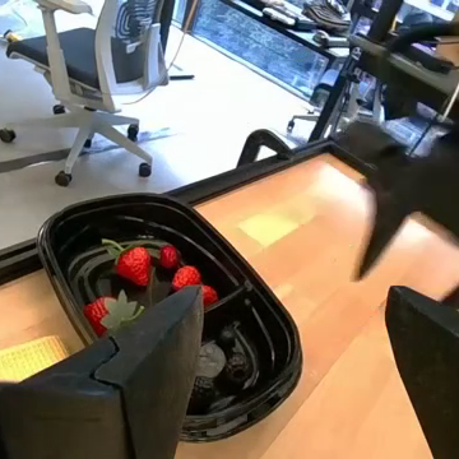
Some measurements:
1. To set a block down between the black tupperware and the strawberry at (135, 259) in the image, which side of the black tupperware should it go on, right or left?
Left.
2. If the strawberry at (135, 259) is tapped gently on its left side as the camera sees it, so it shifts a bit, are the black tupperware and the strawberry at (135, 259) further apart or closer together afterwards?
Closer together.
